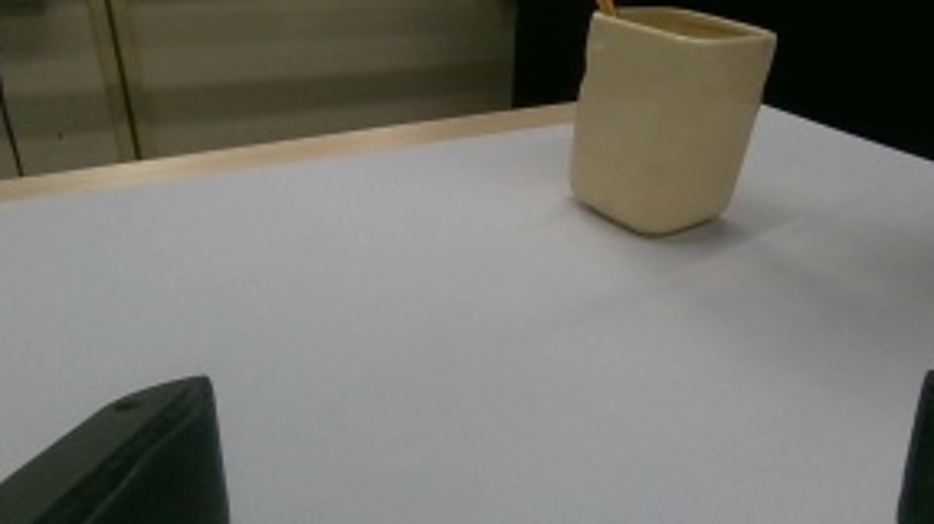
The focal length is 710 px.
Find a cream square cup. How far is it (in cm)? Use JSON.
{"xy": [676, 70], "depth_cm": 35.8}
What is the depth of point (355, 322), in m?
0.314
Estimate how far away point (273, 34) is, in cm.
147.8
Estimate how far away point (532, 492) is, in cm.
23.7
